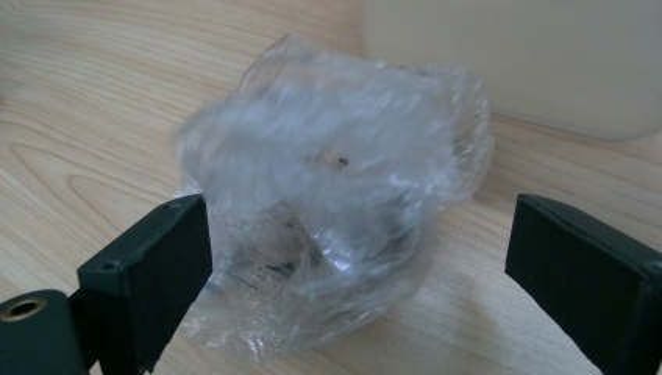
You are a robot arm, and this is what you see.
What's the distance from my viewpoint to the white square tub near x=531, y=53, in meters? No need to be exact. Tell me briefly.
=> Along the camera's viewing axis, the white square tub near x=531, y=53 is 0.13 meters out.
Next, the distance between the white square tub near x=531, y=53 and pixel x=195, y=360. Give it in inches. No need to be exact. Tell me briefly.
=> Measured in 3D, the distance from the white square tub near x=531, y=53 to pixel x=195, y=360 is 6 inches.
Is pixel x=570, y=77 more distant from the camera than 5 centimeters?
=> yes
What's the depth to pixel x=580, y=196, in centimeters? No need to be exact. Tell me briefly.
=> The camera sees pixel x=580, y=196 at a depth of 13 centimeters.
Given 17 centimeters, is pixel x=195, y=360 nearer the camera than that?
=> yes
